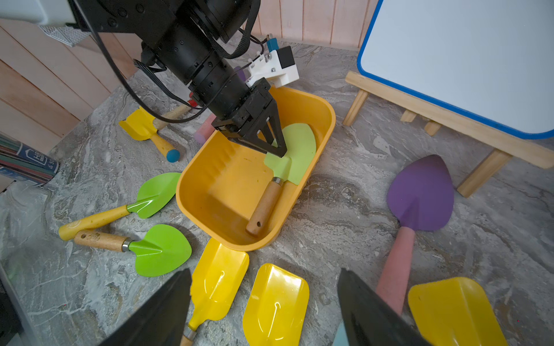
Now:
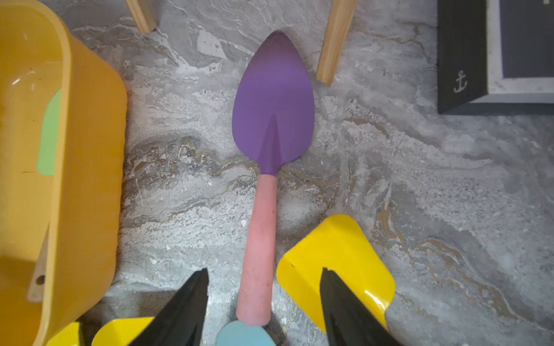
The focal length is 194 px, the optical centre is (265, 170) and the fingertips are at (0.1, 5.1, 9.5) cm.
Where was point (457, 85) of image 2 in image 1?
out of view
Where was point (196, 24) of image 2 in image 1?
[375, 132]
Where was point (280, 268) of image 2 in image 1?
[410, 293]
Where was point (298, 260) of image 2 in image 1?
[424, 297]
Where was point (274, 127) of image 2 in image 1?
[417, 204]
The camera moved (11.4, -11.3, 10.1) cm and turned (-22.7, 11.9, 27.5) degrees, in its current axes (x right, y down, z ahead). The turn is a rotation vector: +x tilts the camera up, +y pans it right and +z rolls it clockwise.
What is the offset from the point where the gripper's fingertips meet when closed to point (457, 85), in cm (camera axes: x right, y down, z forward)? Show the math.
Same point in image 1: out of view, so can't triangulate
Estimated depth ≈ 14.4 cm
Right of the camera ≈ 14.3 cm
Down from the camera ≈ -5.9 cm
From the fingertips = (right, down, depth) − fingertips = (14.3, -5.9, 14.4) − (0.1, 5.1, 9.5) = (14.2, -11.0, 4.9) cm
Would closing now pinch that exact spot? no
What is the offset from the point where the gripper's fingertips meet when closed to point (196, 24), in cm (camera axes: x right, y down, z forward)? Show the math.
Same point in image 1: (375, 132)
Lens distortion: small
With the camera's turn undone = (375, 132) rotated by (22.7, -11.9, -27.5) degrees = (293, 3)
Disparity in x = 293 − 196 = 97 px
Pixels from centre = 293 − 265 = 28 px
Depth = (focal length × move right − pixels from centre × move ahead) / disparity = (194 × 11.4 − 28 × 10.1) / 97 = (2211.6 − 282.8) / 97 = 1928.8 / 97 = 19.9 cm
Right of the camera ≈ -7.1 cm
Down from the camera ≈ -14.0 cm
From the fingertips = (right, down, depth) − fingertips = (-7.1, -14.0, 19.9) − (0.1, 5.1, 9.5) = (-7.2, -19.1, 10.4) cm
Would closing now pinch that exact spot? no
